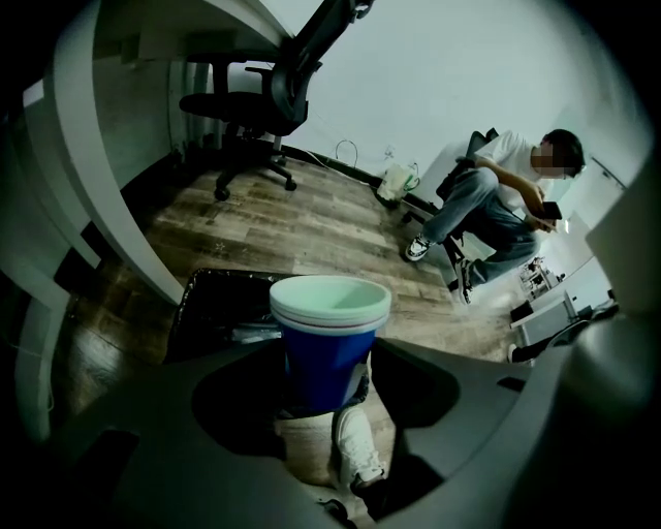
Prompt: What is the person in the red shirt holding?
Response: The shirt is white, not red; the person is holding a dark, phone-like device.

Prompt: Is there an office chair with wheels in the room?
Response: Yes, a black one.

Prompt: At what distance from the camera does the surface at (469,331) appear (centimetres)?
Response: About 75.5 centimeters

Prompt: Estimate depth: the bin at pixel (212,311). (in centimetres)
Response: About 22.9 centimeters

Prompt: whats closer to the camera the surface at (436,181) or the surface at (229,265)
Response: The surface at (229,265)

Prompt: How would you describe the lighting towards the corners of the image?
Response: The corners of the image are very dark, with heavy black vignetting.

